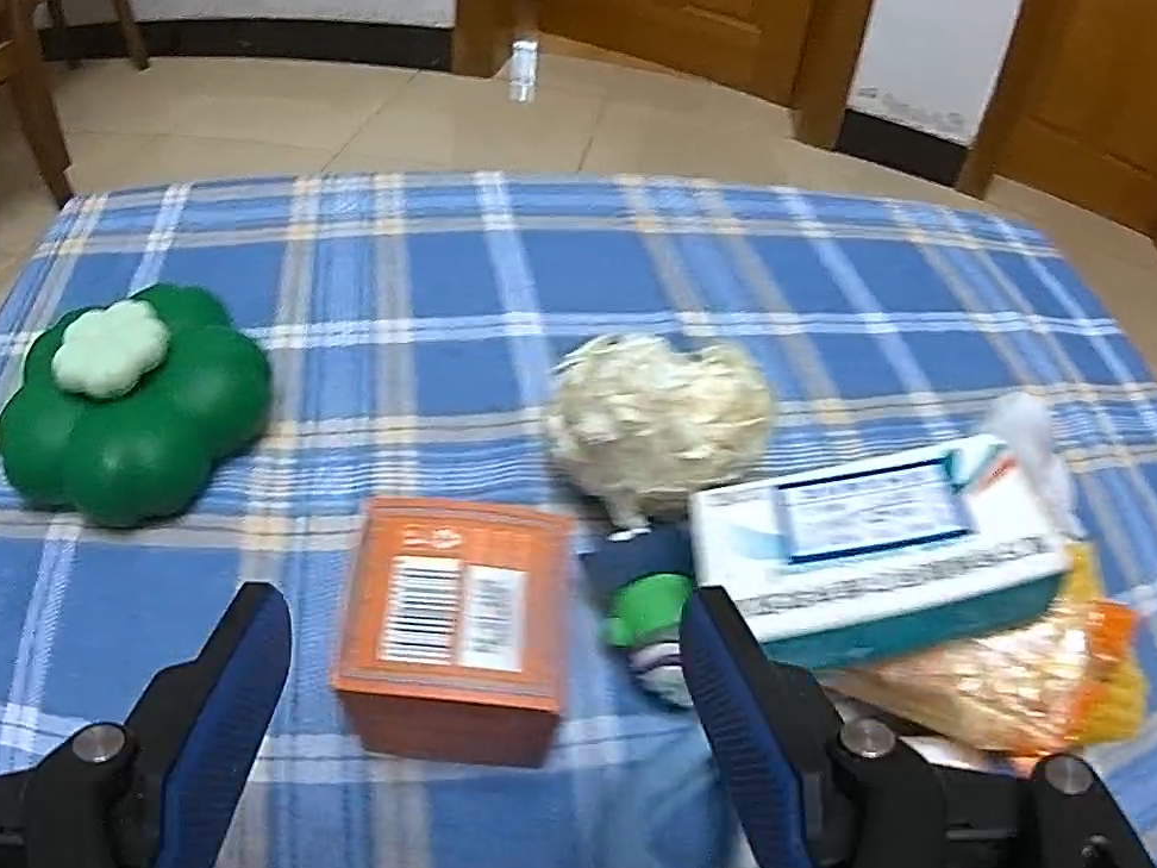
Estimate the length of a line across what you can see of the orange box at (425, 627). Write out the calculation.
Real span ≈ 4.2 cm
Endpoints: (345, 620), (562, 641)
Apparent span = √((562 − 345)² + (641 − 620)²) = 218 px
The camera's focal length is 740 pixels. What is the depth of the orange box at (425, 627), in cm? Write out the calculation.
Depth = focal length × real span / apparent span = 740 × 4.2 / 218 = 14.3 cm
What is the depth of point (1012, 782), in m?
0.063
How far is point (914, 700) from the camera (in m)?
0.146
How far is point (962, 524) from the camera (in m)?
0.147
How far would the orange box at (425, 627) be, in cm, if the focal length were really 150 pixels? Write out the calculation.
Depth = focal length × real span / apparent span = 150 × 4.2 / 218 = 2.9 cm
